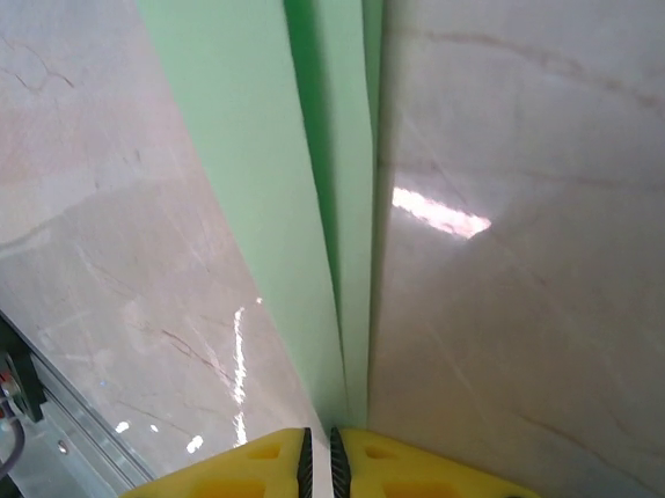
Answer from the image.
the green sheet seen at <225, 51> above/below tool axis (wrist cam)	Up 7 cm.
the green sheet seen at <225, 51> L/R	Left.
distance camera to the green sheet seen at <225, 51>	7 cm.
